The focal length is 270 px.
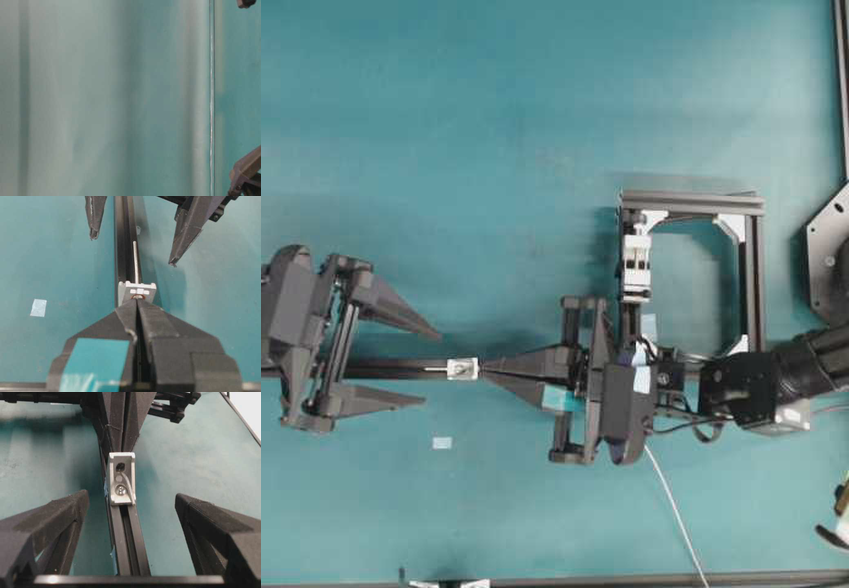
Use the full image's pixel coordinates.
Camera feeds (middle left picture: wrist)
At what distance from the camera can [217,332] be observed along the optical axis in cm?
23.1

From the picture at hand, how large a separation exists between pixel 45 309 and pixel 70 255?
71 mm

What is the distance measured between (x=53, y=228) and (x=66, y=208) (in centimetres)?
4.4

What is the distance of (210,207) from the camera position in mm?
163

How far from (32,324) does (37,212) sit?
153mm

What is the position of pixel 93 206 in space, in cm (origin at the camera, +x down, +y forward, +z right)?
(-5.8, 17.1, -2.3)

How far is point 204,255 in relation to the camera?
11.90 inches

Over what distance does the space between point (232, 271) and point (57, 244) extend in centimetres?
18.9

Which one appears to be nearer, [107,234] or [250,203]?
[107,234]

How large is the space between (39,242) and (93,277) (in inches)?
2.69

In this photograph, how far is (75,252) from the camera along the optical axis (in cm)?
26.2

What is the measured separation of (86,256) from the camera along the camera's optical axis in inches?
10.29

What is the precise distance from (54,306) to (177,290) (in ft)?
0.383

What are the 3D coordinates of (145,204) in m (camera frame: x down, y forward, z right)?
(-0.124, 0.354, 0.021)

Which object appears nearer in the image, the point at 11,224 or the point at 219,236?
the point at 11,224

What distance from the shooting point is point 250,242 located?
0.340 m

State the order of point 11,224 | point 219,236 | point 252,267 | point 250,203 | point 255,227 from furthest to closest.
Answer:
point 250,203 → point 255,227 → point 219,236 → point 252,267 → point 11,224

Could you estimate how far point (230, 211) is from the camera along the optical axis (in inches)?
15.34

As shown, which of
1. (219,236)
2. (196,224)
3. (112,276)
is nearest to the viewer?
(196,224)

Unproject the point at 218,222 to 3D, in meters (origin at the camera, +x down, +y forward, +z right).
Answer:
(-0.102, 0.360, 0.122)

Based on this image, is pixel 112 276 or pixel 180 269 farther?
pixel 180 269

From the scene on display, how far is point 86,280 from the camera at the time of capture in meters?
0.240

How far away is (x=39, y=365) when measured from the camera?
180 millimetres
